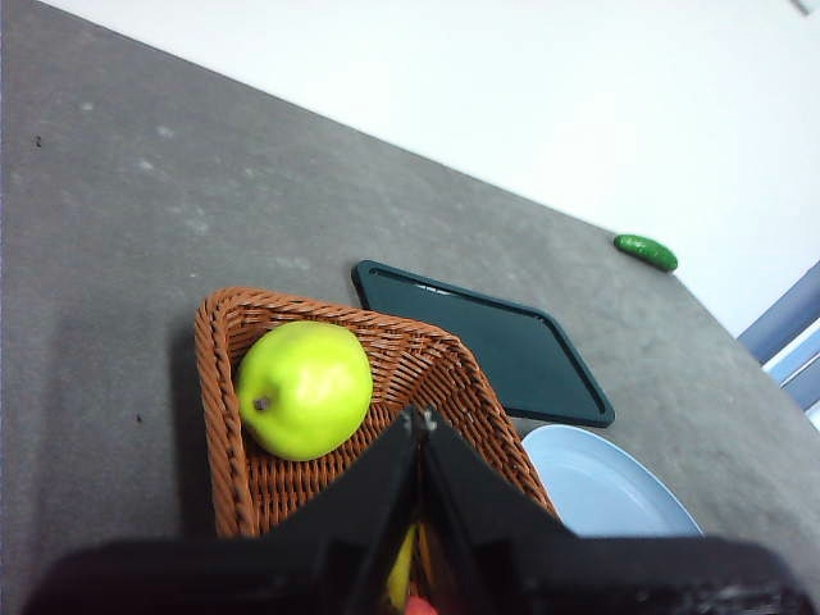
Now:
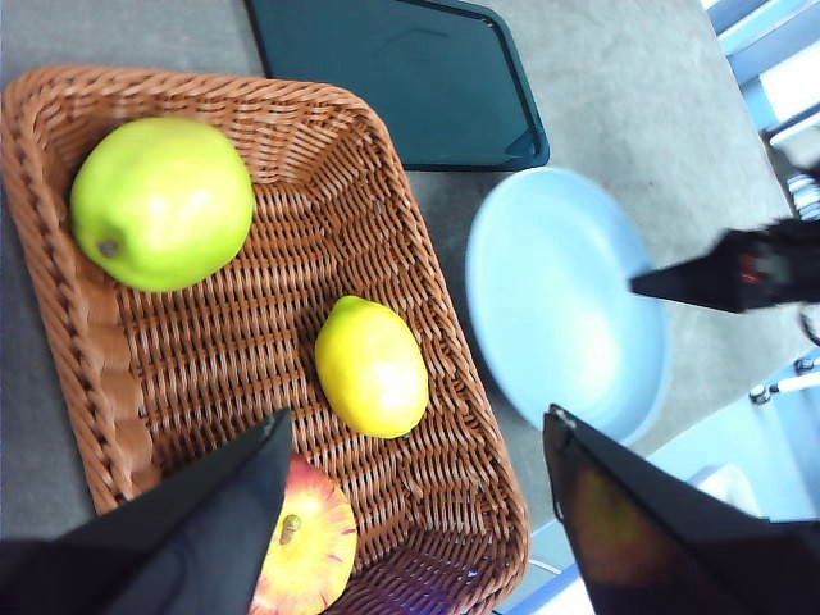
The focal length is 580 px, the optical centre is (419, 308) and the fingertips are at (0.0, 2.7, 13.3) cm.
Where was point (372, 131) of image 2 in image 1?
[462, 356]
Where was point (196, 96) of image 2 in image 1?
[332, 318]
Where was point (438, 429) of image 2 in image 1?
out of view
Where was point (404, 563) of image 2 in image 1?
out of view
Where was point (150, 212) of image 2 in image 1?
[300, 375]
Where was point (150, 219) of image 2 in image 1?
[300, 380]
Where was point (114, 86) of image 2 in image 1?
[277, 303]
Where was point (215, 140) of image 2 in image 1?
[350, 336]
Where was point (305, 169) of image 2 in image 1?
[405, 393]
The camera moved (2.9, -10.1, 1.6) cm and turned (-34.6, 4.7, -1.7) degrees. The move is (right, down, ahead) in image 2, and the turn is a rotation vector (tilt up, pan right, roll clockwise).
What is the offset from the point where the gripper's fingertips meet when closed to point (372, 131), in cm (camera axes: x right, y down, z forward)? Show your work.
Match in image 1: (462, 356)
Lens distortion: small
Without the rotation = (462, 356) rotated by (34.6, -4.7, 1.7) degrees = (420, -24)
Shift in y = -24 - 131 = -155 px
Pixels from centre = -24 - 308 = -332 px
Depth = (focal length · move down - pixels from centre · move ahead) / shift = (580 · (-10.1) - (-332) · 1.6) / (-155) = (-5858 - (-531.2)) / (-155) = -5326.8 / (-155) = 34.4 cm
Right of the camera = (x - centre x) · depth / focal length = (372 - 419) · 34.4 / 580 = -2.8 cm
Down from the camera = (y - centre y) · depth / focal length = (131 - 308) · 34.4 / 580 = -10.5 cm
From the fingertips = (right, down, depth) - fingertips = (-2.8, -10.5, 34.4) - (0.0, 2.7, 13.3) = (-2.8, -13.2, 21.1) cm
If I closed now, would that point be between the fingertips? no
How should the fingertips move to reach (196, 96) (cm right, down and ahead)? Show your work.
Match in image 1: (332, 318)
Lens distortion: small
Without the rotation = (332, 318) rotated by (34.6, -4.7, 1.7) degrees = (264, -86)
Shift in y = -86 - 96 = -182 px
Pixels from centre = -86 - 308 = -394 px
Depth = (focal length · move down - pixels from centre · move ahead) / shift = (580 · (-10.1) - (-394) · 1.6) / (-182) = (-5858 - (-630.4)) / (-182) = -5227.6 / (-182) = 28.7 cm
Right of the camera ≈ -10.9 cm
Down from the camera ≈ -10.4 cm
From the fingertips = (right, down, depth) - fingertips = (-10.9, -10.4, 28.7) - (0.0, 2.7, 13.3) = (-10.9, -13.1, 15.4) cm
If I closed now, would that point be between the fingertips? no
